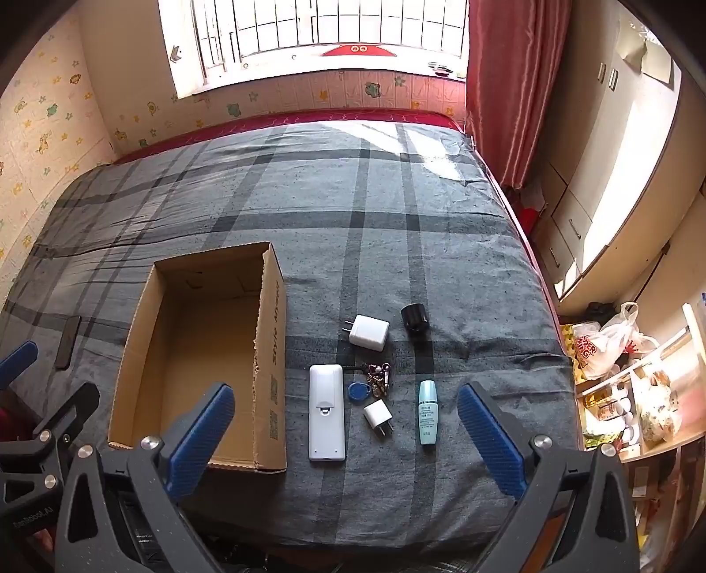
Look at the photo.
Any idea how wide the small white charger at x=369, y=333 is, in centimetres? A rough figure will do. 5 centimetres.
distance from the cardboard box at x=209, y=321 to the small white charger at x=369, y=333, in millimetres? 273 millimetres.
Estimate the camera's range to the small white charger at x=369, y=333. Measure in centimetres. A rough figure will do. 39 centimetres.
